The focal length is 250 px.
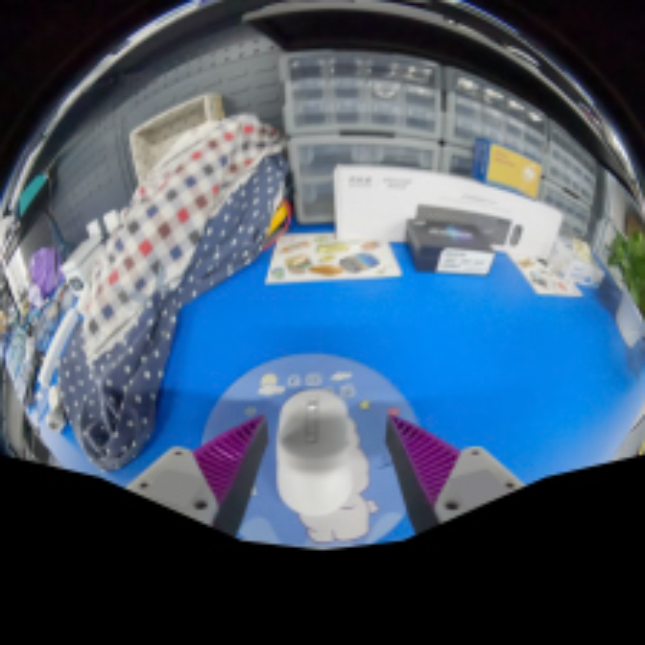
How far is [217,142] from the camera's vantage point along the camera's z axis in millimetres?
309

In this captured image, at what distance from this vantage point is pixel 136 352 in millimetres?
256

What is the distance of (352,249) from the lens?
429mm

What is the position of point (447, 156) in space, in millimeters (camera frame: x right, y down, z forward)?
(234, -310, 352)

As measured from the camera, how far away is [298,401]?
0.748 ft

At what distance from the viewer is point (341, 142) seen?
36.2 centimetres

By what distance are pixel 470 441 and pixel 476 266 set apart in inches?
11.20

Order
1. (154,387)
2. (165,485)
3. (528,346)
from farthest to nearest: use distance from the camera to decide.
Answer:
(528,346) > (154,387) > (165,485)

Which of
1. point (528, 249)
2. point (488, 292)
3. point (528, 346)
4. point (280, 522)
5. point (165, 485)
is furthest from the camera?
point (528, 249)

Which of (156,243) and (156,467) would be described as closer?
(156,467)

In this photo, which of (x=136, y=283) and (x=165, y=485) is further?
(x=136, y=283)

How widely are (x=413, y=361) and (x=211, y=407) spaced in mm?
231

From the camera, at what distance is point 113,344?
10.30 inches

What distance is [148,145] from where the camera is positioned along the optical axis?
413mm

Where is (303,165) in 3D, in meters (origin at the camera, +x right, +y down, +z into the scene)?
(-0.035, -0.285, 0.397)

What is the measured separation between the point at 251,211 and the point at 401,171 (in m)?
0.255

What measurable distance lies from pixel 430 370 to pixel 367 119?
415mm

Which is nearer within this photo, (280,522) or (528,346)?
(280,522)

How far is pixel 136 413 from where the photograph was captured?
205mm

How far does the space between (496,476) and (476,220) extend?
0.460 m

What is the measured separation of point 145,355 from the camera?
259mm

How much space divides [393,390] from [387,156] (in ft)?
1.289

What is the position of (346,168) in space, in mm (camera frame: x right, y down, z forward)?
(39, -251, 358)
